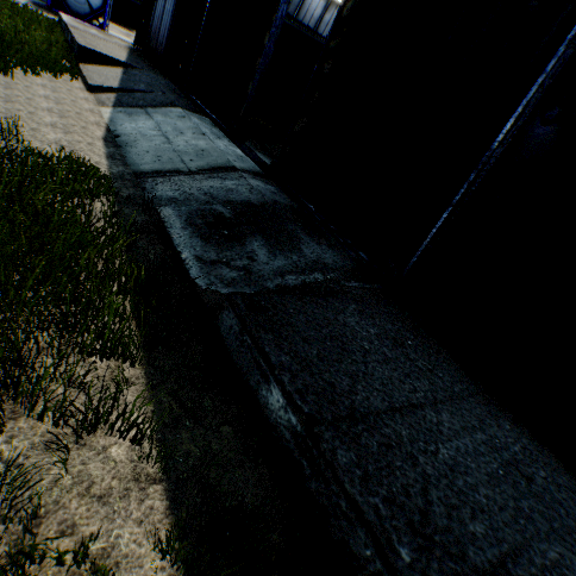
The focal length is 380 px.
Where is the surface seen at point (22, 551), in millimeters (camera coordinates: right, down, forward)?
(-1418, 1406, 1878)

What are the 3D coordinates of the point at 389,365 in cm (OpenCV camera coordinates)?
(117, 92, 443)

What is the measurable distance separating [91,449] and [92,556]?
2.52ft

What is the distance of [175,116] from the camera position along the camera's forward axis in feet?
35.6

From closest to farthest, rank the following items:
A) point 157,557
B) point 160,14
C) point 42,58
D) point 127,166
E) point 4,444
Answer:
1. point 157,557
2. point 4,444
3. point 127,166
4. point 42,58
5. point 160,14

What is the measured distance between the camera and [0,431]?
2568mm

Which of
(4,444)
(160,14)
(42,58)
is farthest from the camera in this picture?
(160,14)

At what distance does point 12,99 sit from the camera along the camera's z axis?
8.21m

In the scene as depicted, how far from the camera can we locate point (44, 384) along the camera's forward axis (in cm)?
290

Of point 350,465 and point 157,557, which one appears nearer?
point 157,557

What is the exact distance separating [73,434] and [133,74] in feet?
46.4

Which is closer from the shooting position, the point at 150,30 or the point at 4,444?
the point at 4,444

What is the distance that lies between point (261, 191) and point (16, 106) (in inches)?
213

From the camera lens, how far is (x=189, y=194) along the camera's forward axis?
24.2 ft

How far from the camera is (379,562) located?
2496mm

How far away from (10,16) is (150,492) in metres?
16.9

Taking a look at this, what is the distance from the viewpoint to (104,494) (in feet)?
8.50

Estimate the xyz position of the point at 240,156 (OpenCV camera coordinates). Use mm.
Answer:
(-1206, -3270, 9760)

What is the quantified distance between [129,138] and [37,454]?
823 centimetres

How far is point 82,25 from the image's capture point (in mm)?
17219

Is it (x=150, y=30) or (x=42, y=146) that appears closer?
(x=42, y=146)

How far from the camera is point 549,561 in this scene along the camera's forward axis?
118 inches

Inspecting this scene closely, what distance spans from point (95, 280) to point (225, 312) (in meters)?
1.48
